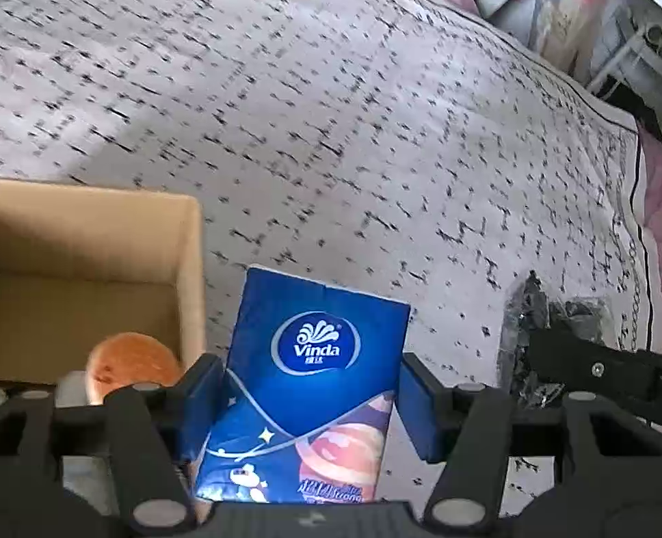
The camera sees the spot at pixel [276, 171] at a depth of 39 cm.
The camera sees the spot at pixel [131, 458] at a depth of 7 cm.
The camera sees the spot at pixel [260, 274] at a depth of 14 cm.
